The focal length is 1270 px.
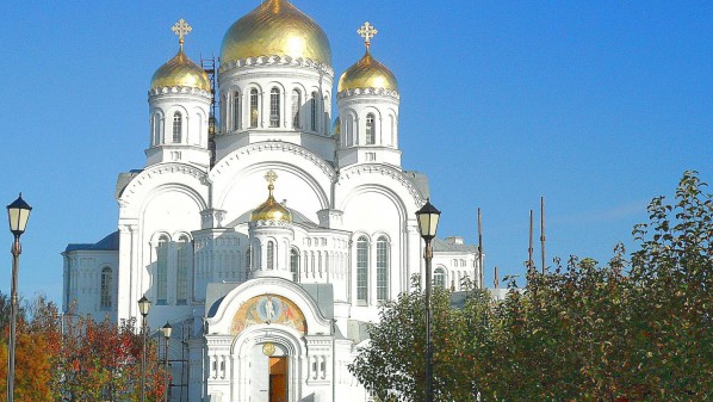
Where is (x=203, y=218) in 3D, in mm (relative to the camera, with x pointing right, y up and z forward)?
(-5812, -679, 48143)

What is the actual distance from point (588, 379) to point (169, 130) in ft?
124

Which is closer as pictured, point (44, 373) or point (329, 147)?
point (44, 373)

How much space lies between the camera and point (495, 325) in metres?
21.2

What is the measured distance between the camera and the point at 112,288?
5109 cm

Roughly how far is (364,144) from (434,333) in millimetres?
26629

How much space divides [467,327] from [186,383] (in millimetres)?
22548

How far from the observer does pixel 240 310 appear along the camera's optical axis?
42.6 m

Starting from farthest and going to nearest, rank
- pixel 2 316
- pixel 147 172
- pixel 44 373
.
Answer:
pixel 2 316, pixel 147 172, pixel 44 373

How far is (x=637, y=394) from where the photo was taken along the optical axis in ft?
43.7

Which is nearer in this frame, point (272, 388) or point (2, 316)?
point (272, 388)

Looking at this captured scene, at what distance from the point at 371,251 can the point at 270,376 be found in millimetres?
8006

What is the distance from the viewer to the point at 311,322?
140ft

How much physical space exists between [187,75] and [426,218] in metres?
33.1

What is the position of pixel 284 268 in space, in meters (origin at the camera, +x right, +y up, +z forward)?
(-2.52, -2.37, 44.42)

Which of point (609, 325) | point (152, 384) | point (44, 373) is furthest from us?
point (152, 384)

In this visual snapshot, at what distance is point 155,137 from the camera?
165ft

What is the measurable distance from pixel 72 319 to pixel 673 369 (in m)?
38.7

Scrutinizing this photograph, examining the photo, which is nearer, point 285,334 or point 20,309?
point 285,334

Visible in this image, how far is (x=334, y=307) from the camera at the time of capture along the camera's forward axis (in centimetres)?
4589

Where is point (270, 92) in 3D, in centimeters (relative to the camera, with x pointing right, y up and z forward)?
(-345, 434, 5077)

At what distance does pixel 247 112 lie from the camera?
50.8 meters

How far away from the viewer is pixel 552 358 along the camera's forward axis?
50.0 feet
